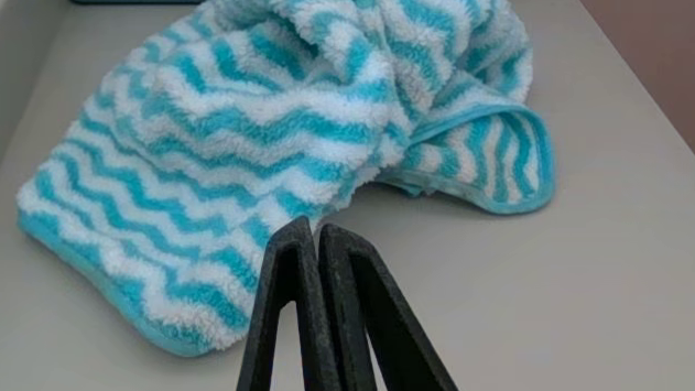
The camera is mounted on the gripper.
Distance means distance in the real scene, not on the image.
The distance from the spot at x=177, y=270 to the spot at x=58, y=194 is 8.4 centimetres.
Along the camera's viewing axis, the spot at x=58, y=194 is 31.4 centimetres out.
Out of the spot at x=280, y=156 and the spot at x=514, y=96, closest to the camera is the spot at x=280, y=156.
Seen from the camera, of the spot at x=627, y=199 and the spot at x=177, y=270 the further one is the spot at x=627, y=199.
In camera coordinates, the spot at x=619, y=183 has a depth of 37.4 centimetres.
The spot at x=518, y=327 is at a depth of 29.9 centimetres.
